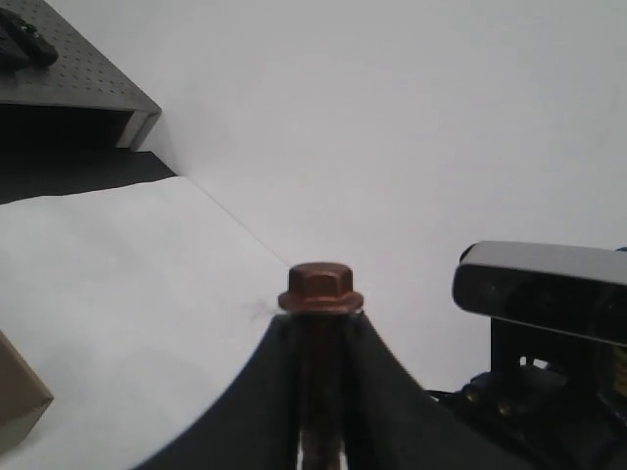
At what distance from the camera does the bolt at pixel (320, 289) appear (centimeters)?
11
Of the spot at (166, 140) and the cardboard box at pixel (14, 401), which one is farther from the camera?
spot at (166, 140)
What's the straight distance from the spot at (166, 140) over to the bolt at pixel (320, 289) (centimeters)?
69
How far is the cardboard box at pixel (14, 401) away from the spot at (168, 102) (centimeters)?
51
i need the depth for the spot at (14, 44)
Report lengths in centimeters.
54
Need depth of the spot at (347, 372) from the camera. Report lengths in centimeters.
10
